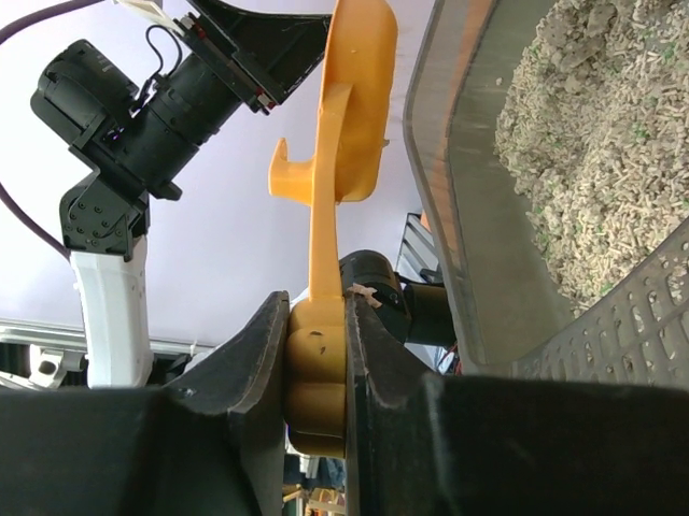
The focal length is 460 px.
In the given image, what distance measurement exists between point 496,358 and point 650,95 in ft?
0.594

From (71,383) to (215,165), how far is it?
0.458 meters

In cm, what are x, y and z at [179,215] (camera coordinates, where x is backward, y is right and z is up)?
(-73.0, -26.7, 6.9)

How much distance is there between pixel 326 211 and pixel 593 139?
0.237 m

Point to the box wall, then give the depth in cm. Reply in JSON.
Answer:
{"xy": [451, 161], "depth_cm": 42.8}

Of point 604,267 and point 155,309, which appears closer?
point 604,267

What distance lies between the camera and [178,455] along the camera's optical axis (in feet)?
0.152

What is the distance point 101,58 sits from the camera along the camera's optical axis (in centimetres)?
34.8

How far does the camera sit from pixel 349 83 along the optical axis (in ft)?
0.643

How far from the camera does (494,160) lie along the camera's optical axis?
0.431 meters

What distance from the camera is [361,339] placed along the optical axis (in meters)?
0.106

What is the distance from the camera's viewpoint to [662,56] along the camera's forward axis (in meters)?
0.273

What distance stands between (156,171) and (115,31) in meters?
0.392

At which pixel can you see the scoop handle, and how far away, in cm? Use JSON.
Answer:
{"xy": [324, 242], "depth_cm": 15.5}

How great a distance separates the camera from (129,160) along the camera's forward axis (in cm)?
36.7

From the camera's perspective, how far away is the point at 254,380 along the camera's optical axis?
0.083 metres

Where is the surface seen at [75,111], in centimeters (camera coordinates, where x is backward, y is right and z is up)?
(-34.3, -20.8, 11.4)

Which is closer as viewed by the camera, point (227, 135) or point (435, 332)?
point (435, 332)
